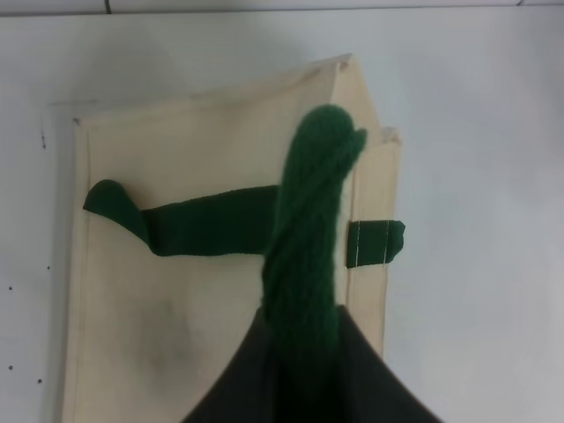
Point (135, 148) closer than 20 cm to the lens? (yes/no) no
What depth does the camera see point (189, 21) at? 50.0 cm
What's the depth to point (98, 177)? 45.7 cm
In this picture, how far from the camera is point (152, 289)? 44.9 cm
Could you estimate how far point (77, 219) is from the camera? 45.4 cm
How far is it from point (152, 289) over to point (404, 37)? 33.9 cm
